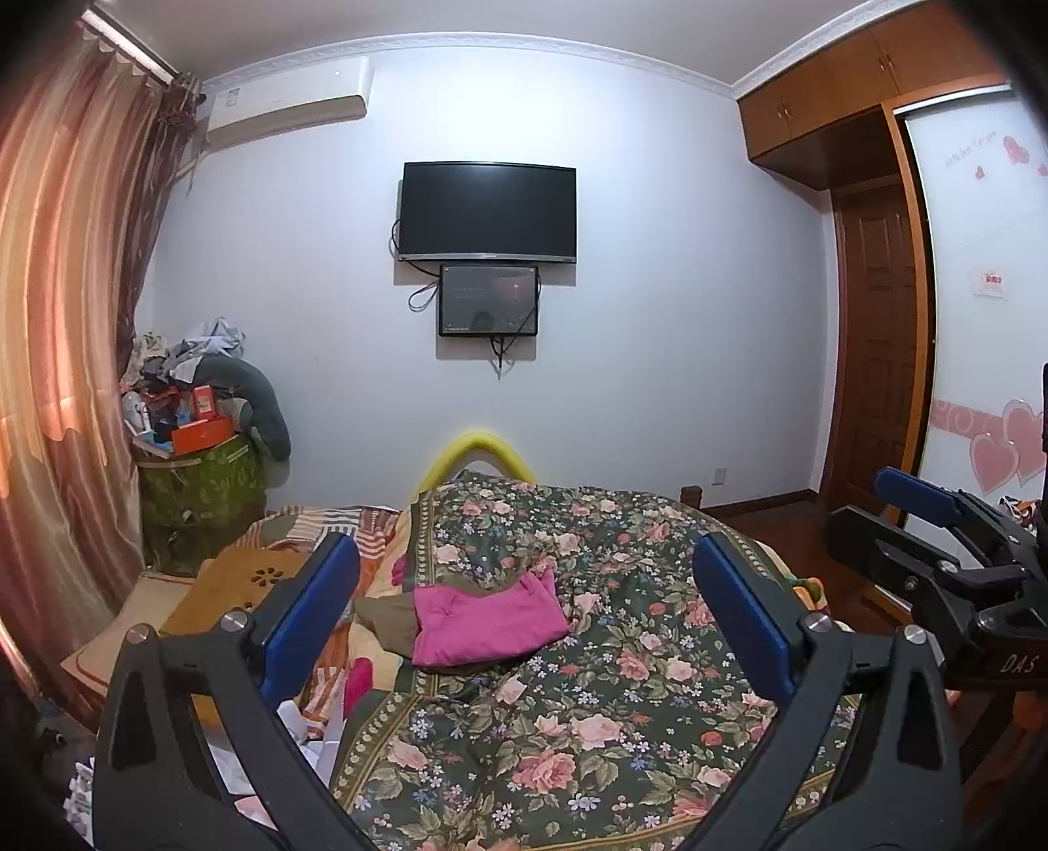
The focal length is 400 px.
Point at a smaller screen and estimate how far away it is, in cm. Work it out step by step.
Position in the image: (488, 299)
Edge pixels: (439, 300), (537, 300)
Apparent size = 537 - 439 = 98 px
Actual size: about 39.4 cm
Distance = focal length * actual size / apparent size = 400 * 39.4 / 98 = 160.8 cm
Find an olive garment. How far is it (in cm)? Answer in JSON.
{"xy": [386, 619], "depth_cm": 58.3}
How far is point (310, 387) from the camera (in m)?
1.559
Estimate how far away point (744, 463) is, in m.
2.048
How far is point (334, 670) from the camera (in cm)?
49.3
